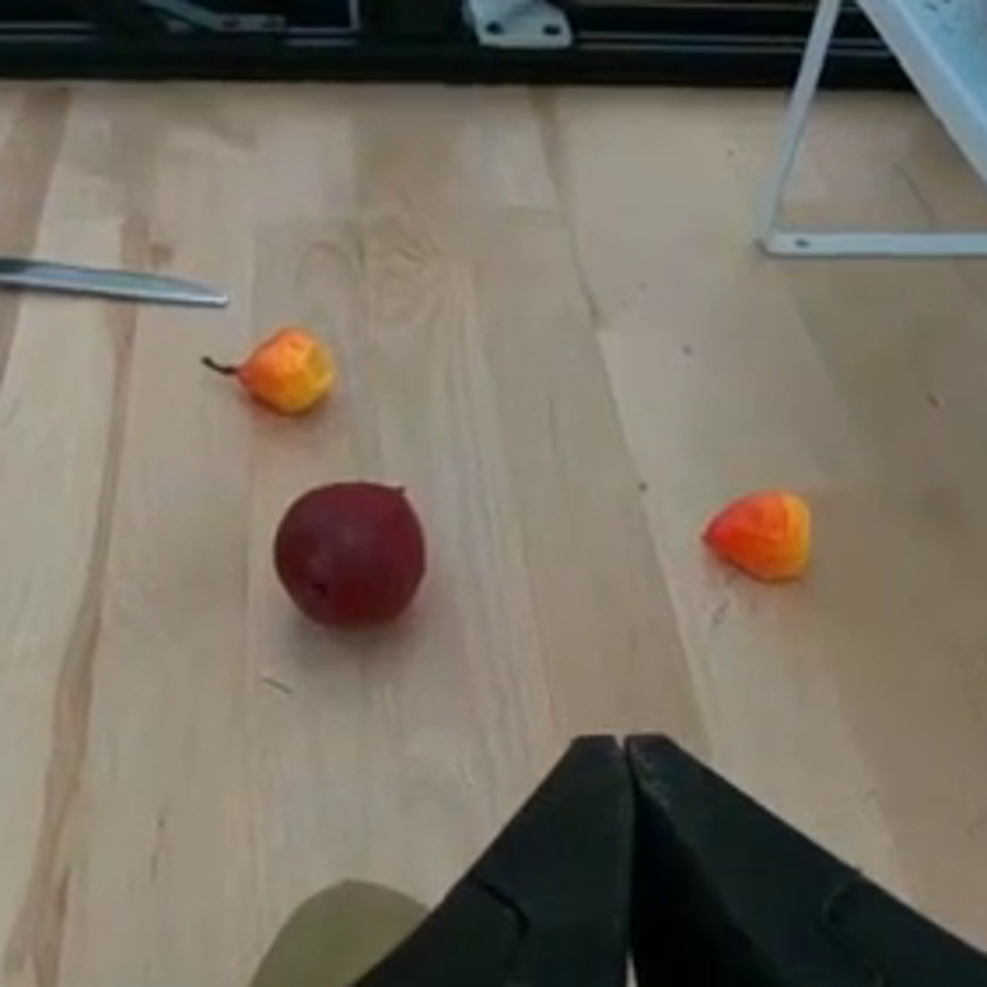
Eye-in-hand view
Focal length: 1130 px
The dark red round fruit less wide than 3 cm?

No.

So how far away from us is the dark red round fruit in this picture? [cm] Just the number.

34.2

